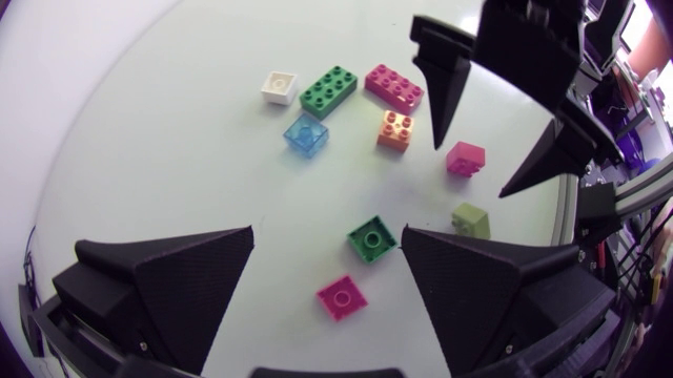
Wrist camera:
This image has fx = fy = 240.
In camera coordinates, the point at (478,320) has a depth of 49 millimetres.
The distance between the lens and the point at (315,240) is 209 millimetres.
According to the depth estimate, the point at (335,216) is 216 millimetres from the camera.
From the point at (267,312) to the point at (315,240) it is 83 millimetres.
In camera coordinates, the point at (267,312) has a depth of 187 millimetres.
